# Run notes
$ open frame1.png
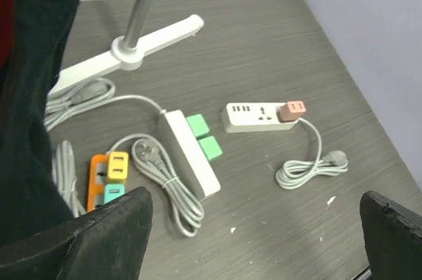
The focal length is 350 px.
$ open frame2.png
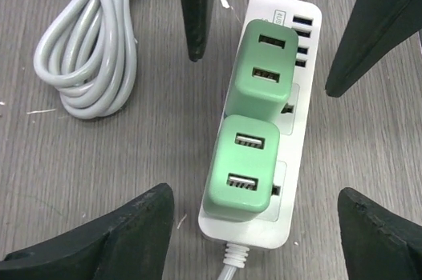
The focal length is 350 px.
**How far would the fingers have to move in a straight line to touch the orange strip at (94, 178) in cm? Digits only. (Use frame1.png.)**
42.5

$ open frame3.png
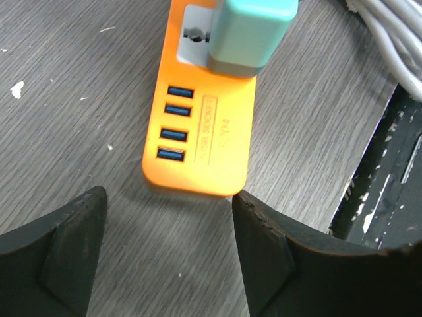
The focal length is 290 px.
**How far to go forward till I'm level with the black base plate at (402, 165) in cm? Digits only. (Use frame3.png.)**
2.8

